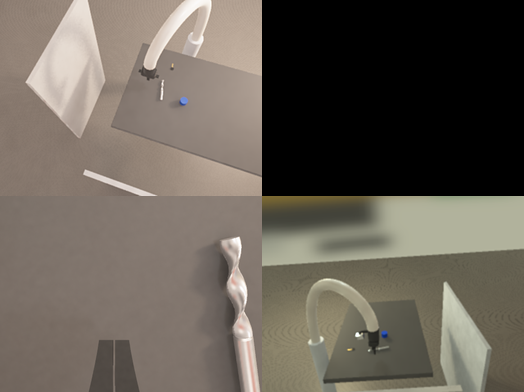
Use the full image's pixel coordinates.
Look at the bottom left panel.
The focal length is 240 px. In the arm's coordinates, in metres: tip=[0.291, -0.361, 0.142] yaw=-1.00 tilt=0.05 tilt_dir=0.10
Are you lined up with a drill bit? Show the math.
Drill bit: pixel (240, 321)
Where the gripper would land: (112, 310)
Error right in the picture ≈ 0.081 m
Error up in the picture ≈ -0.005 m
Picture right, in the arm's axes = (cos(yaw), sin(yaw)) = (cos(-1.00), sin(-1.00)) = (0.540, -0.841)
Picture up, in the arm's axes = (-sin(yaw), cos(yaw)) = (0.841, 0.540)
Move = error right × picture right + error up × picture up = 0.081 × (0.540, -0.841) + (-0.005) × (0.841, 0.540) = (0.040, -0.071) m
Target = tip + move = (0.291, -0.361) + (0.040, -0.071) = (0.331, -0.432) m
Distance to move = √(0.040² + (-0.071)²) = 0.081 m
Lined up (within 0.02 m)? 0.081 ≥ 0.02, so no
